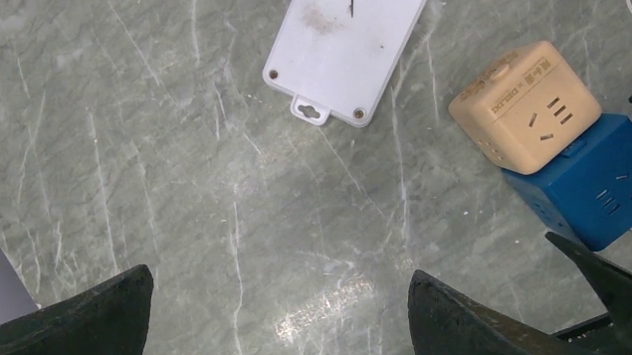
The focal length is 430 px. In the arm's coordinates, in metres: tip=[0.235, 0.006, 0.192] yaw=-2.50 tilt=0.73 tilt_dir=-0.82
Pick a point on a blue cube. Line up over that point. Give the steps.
Blue cube: at (604, 183)
Where the gripper would land: (314, 211)
Offset right in the image ≈ 0.172 m
Offset up in the image ≈ 0.028 m
Image right, in the arm's axes = (cos(yaw), sin(yaw)) = (cos(-2.50), sin(-2.50)) = (-0.801, -0.598)
Image up, in the arm's axes = (-sin(yaw), cos(yaw)) = (0.598, -0.801)
Move = offset right * image right + offset up * image up = 0.172 * (-0.801, -0.598) + 0.028 * (0.598, -0.801) = (-0.121, -0.125) m
Target = tip + move = (0.235, 0.006) + (-0.121, -0.125) = (0.114, -0.119) m
Distance to move = sqrt((-0.121)^2 + (-0.125)^2) = 0.174 m
Lined up before the move (within 0.02 m)? 0.174 >= 0.02, so no
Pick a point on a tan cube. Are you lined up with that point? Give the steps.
Tan cube: at (526, 108)
Where the gripper would land: (314, 211)
Offset right in the image ≈ 0.124 m
Offset up in the image ≈ 0.069 m
Image right, in the arm's axes = (cos(yaw), sin(yaw)) = (cos(-2.50), sin(-2.50)) = (-0.801, -0.598)
Image up, in the arm's axes = (-sin(yaw), cos(yaw)) = (0.598, -0.801)
Move = offset right * image right + offset up * image up = 0.124 * (-0.801, -0.598) + 0.069 * (0.598, -0.801) = (-0.058, -0.129) m
Target = tip + move = (0.235, 0.006) + (-0.058, -0.129) = (0.177, -0.123) m
Distance to move = sqrt((-0.058)^2 + (-0.129)^2) = 0.141 m
Lined up (within 0.02 m)? 0.141 >= 0.02, so no
